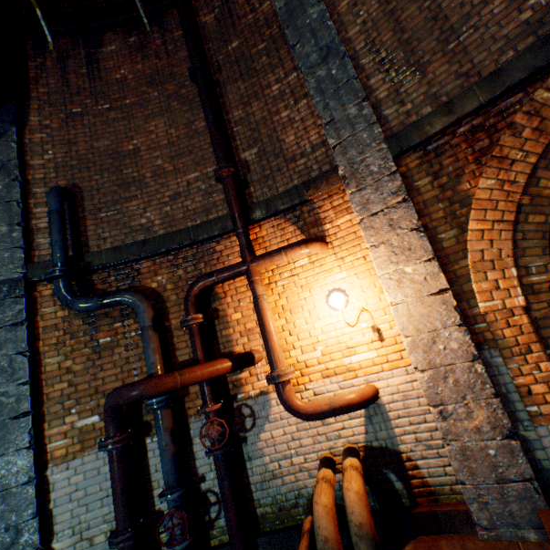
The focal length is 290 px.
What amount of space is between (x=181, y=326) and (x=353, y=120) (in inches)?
145

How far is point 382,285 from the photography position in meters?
3.55

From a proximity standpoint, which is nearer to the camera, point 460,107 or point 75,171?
point 460,107

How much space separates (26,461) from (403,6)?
7.53 metres

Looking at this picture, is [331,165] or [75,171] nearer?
[331,165]

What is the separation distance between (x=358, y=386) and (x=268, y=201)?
2864 millimetres

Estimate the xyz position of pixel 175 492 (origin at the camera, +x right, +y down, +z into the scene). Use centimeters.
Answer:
(-117, 257, 354)

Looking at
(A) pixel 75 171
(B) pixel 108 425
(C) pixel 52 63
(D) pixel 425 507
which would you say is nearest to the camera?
(D) pixel 425 507

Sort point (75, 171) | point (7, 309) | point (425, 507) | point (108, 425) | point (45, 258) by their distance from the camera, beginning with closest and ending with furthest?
point (425, 507)
point (108, 425)
point (7, 309)
point (45, 258)
point (75, 171)

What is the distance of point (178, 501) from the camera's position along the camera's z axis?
3565 mm

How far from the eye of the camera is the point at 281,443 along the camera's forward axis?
388 centimetres

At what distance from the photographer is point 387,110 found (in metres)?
3.87

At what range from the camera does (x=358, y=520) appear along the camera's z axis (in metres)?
2.49

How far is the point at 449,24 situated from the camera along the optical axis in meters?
3.45

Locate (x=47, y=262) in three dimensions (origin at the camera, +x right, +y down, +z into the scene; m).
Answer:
(-3.40, -0.20, 4.44)

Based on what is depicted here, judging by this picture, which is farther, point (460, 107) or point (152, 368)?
point (152, 368)

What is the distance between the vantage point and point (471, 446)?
301 centimetres

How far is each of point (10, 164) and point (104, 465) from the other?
4.74m

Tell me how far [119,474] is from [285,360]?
2385 mm

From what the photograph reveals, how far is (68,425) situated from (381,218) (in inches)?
194

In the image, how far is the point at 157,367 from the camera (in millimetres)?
3943

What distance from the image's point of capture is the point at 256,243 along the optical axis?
14.6 feet

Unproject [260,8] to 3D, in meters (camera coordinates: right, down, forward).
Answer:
(-0.25, -4.73, 5.09)
